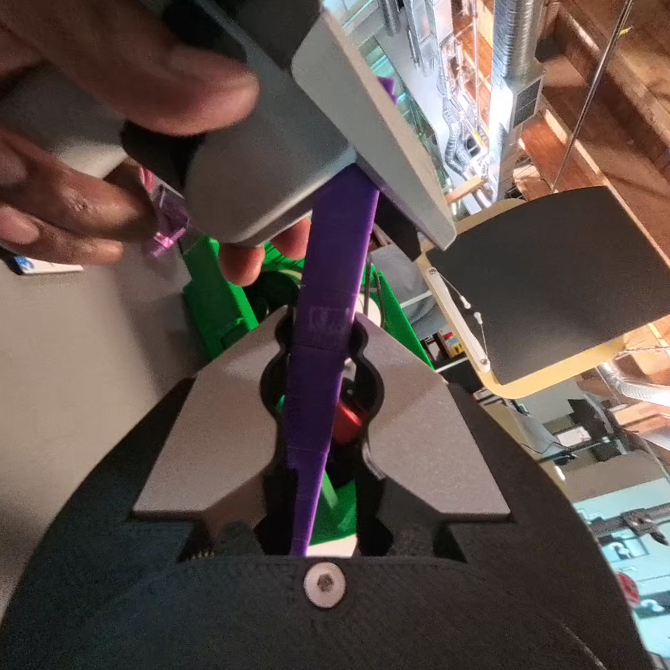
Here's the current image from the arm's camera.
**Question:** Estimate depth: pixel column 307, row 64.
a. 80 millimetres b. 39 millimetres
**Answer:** a.

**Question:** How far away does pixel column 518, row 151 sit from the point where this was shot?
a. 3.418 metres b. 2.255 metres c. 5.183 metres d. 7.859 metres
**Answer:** c.

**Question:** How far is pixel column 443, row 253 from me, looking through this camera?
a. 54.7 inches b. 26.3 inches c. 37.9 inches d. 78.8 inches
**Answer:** b.

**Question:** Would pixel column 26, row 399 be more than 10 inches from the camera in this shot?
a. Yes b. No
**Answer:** b.

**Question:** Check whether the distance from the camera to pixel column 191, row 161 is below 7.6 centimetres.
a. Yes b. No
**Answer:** b.

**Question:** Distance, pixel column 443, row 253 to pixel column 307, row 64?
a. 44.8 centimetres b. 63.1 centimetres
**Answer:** b.

